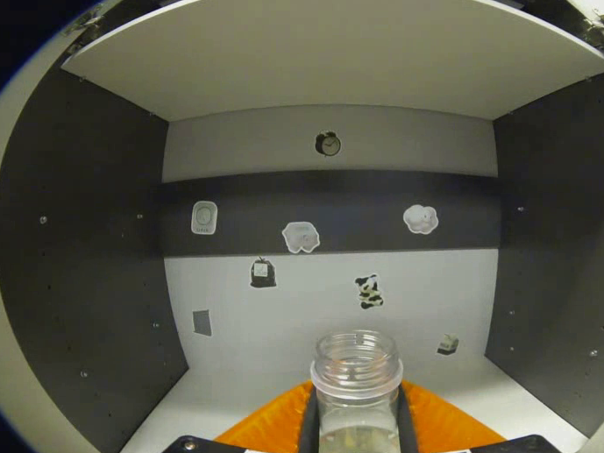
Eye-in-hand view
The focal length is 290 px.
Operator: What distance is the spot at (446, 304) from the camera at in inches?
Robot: 12.7 inches
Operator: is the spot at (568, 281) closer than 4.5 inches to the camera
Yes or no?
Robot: no
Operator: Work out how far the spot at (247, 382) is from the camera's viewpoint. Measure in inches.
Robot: 13.1 inches
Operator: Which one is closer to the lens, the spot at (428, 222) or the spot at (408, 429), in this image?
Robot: the spot at (408, 429)
